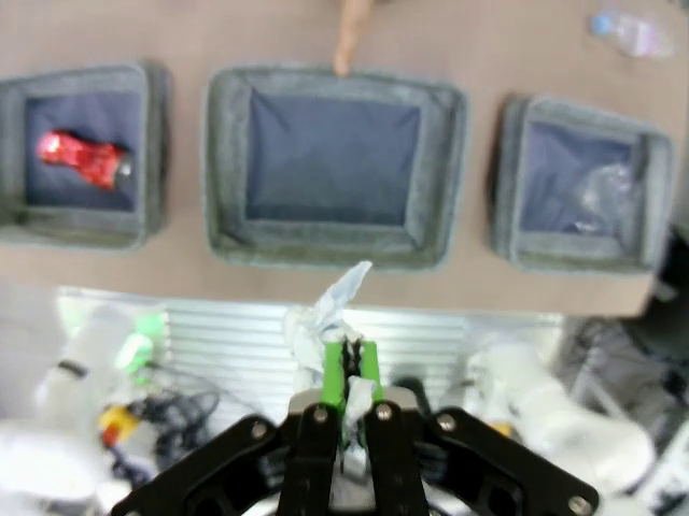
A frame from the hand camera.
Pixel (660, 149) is 2.6 inches above the work surface.
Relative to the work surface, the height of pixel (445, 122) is 1.1 inches.
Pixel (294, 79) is 0.6 inches above the work surface.
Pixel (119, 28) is 0.0 inches above the work surface.
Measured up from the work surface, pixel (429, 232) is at 1.3 inches.
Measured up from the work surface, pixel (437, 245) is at 2.2 inches.
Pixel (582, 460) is 8.3 inches above the work surface.
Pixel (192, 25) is 0.0 inches above the work surface.
